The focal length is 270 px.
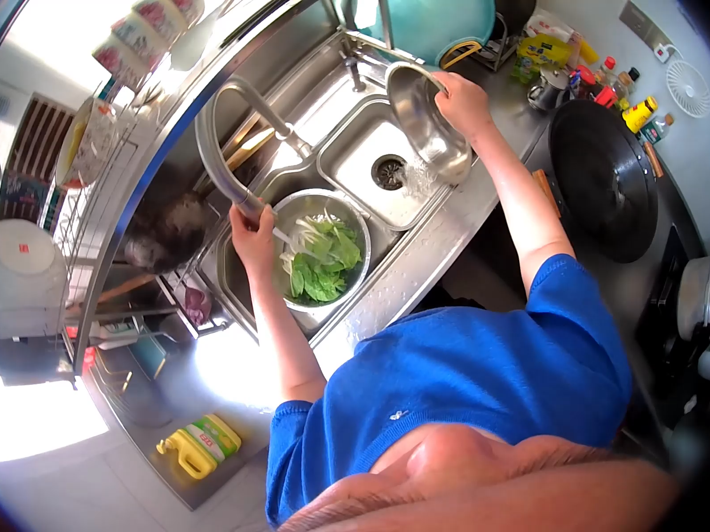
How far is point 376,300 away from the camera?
60.4 centimetres

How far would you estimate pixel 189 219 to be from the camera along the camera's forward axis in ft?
1.568

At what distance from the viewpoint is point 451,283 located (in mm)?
1164

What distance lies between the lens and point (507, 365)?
207 millimetres

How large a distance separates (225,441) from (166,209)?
62.7 cm

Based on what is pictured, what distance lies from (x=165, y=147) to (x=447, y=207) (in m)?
0.558

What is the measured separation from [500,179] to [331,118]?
0.485 m

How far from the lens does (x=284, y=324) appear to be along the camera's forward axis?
16.38 inches

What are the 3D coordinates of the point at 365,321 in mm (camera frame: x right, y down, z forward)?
(25, 126, 607)

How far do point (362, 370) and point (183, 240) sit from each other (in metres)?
0.432

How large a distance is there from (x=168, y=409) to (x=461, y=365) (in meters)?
0.836

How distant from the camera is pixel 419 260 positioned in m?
0.591

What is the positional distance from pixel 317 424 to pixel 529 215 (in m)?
0.386

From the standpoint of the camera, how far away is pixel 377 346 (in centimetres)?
36.7

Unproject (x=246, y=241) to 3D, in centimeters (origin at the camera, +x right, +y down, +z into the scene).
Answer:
(-17.1, -3.8, 40.6)

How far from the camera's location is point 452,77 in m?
0.325

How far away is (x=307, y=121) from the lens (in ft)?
2.112

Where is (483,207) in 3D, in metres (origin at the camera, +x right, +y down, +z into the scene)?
(0.301, -0.131, 0.577)
